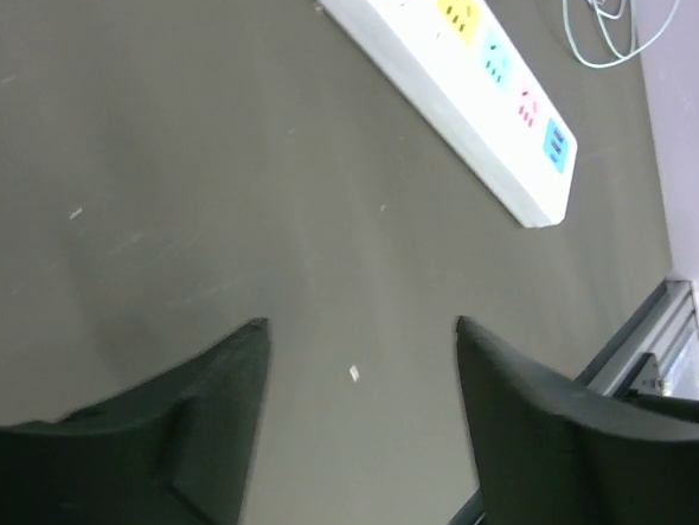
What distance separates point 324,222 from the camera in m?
0.23

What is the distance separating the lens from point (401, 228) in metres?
0.26

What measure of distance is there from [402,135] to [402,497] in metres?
0.20

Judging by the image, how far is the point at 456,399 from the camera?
0.29 meters

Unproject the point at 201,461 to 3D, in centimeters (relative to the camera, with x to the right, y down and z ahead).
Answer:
(-2.9, 3.9, 8.9)

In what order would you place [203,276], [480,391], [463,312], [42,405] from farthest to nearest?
[463,312] → [203,276] → [42,405] → [480,391]

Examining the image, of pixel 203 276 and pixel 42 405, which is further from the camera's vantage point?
pixel 203 276

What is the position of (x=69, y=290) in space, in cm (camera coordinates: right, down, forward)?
(-9.4, 1.0, 15.6)

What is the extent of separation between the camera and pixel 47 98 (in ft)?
0.51

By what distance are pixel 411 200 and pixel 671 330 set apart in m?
0.51

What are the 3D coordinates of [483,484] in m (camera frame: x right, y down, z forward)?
(0.033, 0.055, 0.113)

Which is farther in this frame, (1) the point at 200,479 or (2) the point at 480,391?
(2) the point at 480,391

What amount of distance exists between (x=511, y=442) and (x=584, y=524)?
27 mm

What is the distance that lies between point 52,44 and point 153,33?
0.118 ft

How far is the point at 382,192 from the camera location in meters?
0.26

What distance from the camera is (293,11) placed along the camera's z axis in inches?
8.73

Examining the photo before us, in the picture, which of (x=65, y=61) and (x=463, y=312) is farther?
(x=463, y=312)

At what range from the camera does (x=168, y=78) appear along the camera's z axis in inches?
7.14

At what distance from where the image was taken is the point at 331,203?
23.1 centimetres

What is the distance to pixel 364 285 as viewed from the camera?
24.2 centimetres

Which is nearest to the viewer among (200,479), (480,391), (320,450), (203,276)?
(200,479)

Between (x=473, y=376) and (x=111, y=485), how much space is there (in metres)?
0.09

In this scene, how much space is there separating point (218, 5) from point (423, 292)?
0.18 meters
